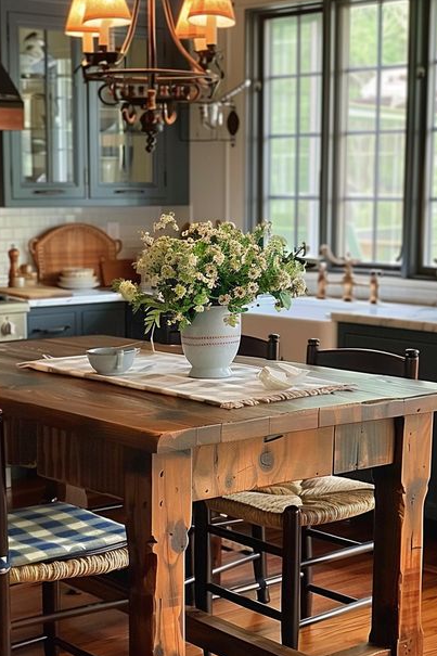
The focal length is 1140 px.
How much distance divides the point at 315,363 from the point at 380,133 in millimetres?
2423

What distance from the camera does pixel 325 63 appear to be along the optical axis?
6.21 metres

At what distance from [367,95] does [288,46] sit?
63 cm

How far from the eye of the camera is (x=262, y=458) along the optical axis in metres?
2.99

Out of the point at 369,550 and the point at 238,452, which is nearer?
the point at 238,452

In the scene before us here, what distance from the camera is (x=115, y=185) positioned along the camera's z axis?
6470mm

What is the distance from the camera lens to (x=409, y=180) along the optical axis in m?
5.88

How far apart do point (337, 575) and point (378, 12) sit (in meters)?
3.04

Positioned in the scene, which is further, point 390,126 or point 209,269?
point 390,126

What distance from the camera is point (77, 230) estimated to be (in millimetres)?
6694

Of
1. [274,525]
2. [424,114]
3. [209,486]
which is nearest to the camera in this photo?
[209,486]

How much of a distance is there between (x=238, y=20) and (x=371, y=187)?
1289mm

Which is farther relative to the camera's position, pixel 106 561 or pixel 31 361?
pixel 31 361

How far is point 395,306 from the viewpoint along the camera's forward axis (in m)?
5.75

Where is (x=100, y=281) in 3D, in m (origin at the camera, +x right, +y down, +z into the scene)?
(-0.70, -0.28, 6.78)

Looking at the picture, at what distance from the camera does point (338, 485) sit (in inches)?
150

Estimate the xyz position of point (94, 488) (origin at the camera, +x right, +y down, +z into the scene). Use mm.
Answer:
(-321, 416, 2962)

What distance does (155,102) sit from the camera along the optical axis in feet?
12.7

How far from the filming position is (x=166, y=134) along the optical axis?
673 centimetres

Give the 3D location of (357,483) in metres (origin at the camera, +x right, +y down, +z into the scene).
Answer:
(0.47, 0.52, 3.84)

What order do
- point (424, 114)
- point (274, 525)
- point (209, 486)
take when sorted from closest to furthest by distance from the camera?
point (209, 486) → point (274, 525) → point (424, 114)

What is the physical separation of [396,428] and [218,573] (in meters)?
1.10

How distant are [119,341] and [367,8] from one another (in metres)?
2.65
